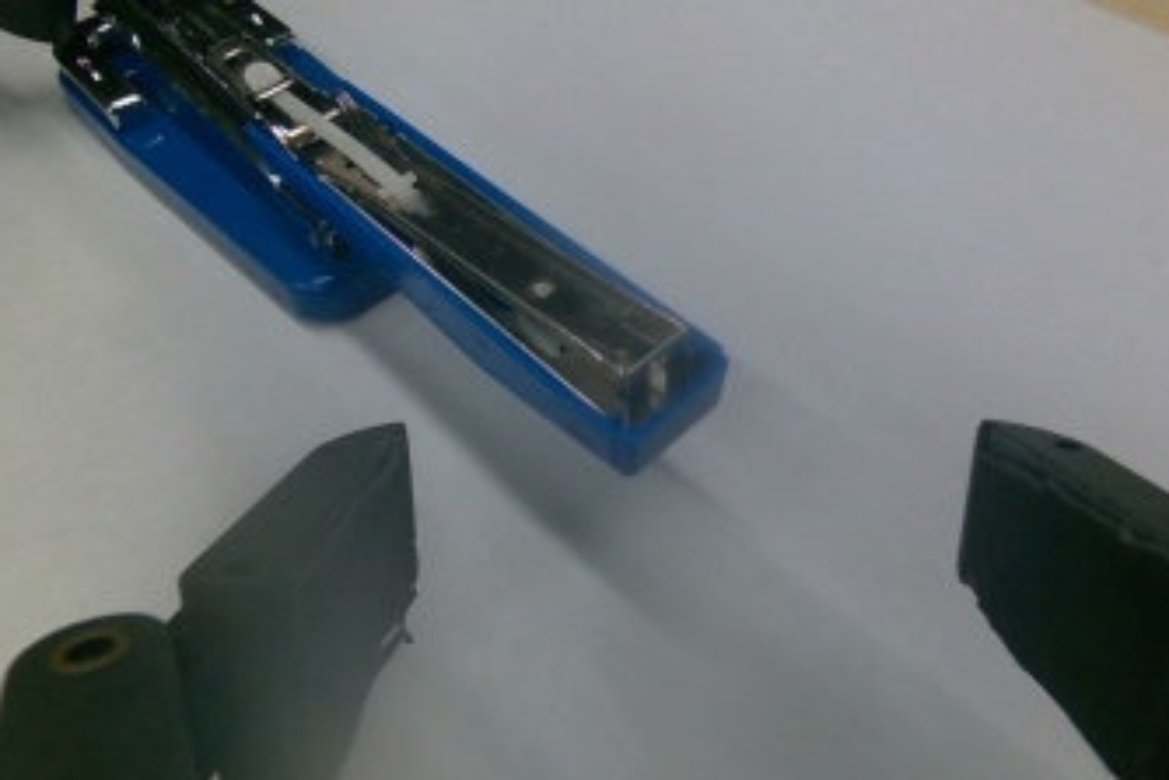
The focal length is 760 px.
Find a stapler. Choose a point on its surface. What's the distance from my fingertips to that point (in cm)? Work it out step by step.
Where the fingertips would meet: pixel (678, 463), depth ≈ 11.2 cm
Stapler: pixel (404, 246), depth ≈ 13.7 cm
Forward = object depth - fingertip depth = 13.7 - 11.2 = 2.5 cm
Right of the fingertips ≈ -4.7 cm
Down from the fingertips ≈ -3.7 cm
Distance = √(forward² + right² + down²) = √(2.5² + (-4.7)² + (-3.7)²) = 6.5 cm
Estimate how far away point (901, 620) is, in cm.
13.2
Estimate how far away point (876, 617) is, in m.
0.133
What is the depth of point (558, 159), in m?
0.201
